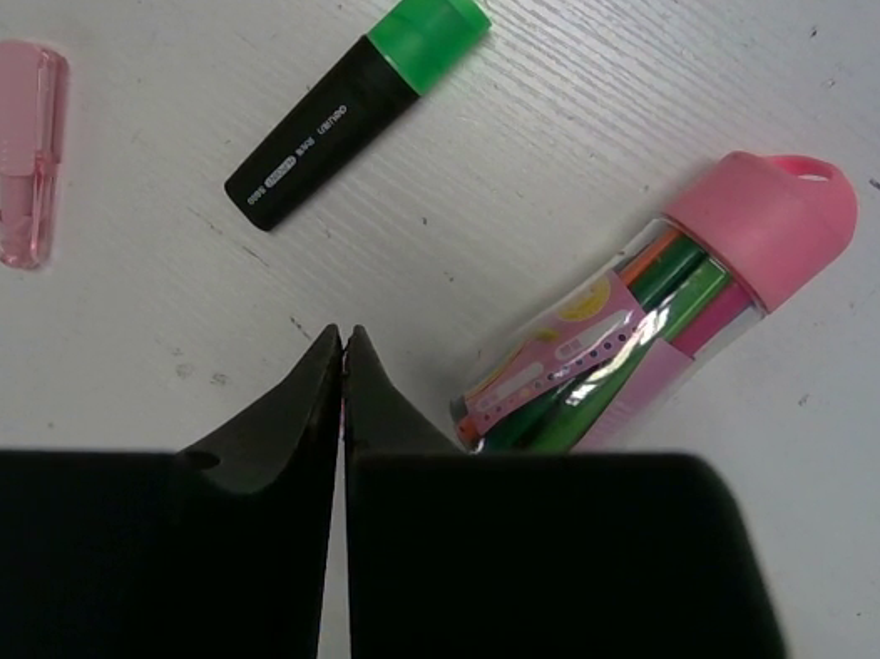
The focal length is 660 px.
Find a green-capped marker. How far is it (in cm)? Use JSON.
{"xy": [395, 64], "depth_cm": 20.9}
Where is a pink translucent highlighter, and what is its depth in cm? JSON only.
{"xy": [27, 72], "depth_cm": 23.7}
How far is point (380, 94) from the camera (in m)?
0.213
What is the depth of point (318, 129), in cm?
21.9
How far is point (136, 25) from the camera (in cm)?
23.8
